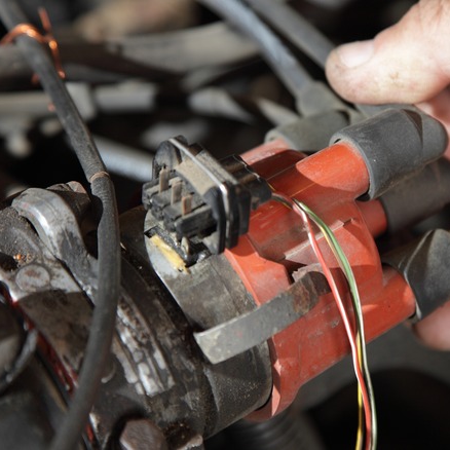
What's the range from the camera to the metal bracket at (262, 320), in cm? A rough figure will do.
29 centimetres
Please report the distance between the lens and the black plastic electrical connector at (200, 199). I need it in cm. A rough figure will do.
29 centimetres
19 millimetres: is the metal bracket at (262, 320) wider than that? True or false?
false
